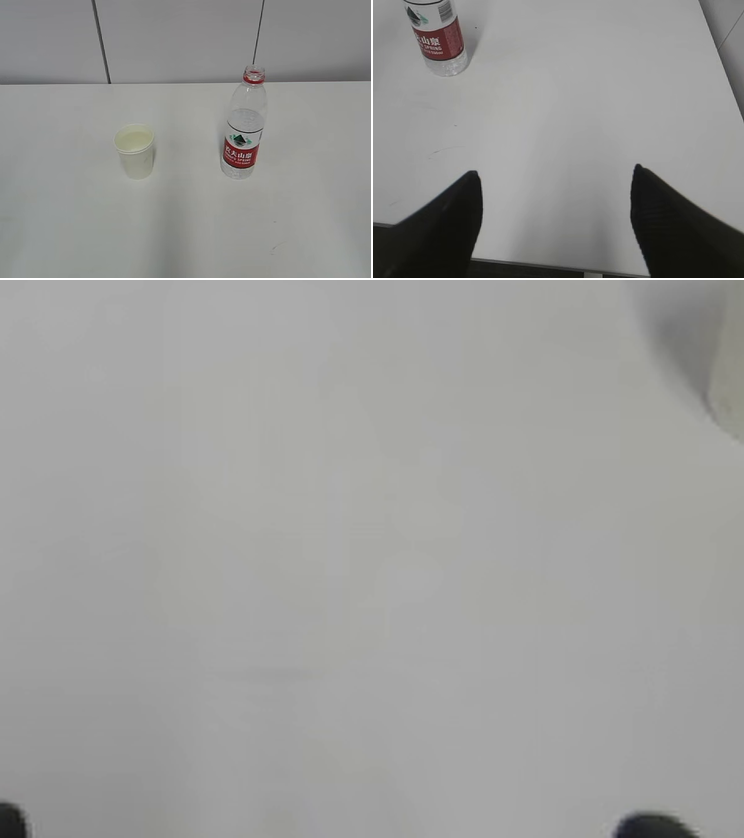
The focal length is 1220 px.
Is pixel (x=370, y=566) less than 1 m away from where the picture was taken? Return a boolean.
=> True
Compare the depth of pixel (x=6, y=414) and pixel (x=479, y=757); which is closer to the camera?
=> Pixel (x=479, y=757) is nearer.
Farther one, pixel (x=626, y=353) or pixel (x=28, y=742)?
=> Pixel (x=626, y=353) sits farther back.
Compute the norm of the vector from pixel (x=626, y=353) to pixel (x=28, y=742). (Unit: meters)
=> Roughly 0.287 m.
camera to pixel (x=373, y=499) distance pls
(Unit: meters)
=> Around 0.461 m.
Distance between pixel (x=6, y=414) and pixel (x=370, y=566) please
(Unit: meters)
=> Close to 0.165 m.
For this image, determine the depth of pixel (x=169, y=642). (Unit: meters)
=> It's 0.418 m away.
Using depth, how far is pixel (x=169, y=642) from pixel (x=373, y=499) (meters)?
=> Around 0.097 m.
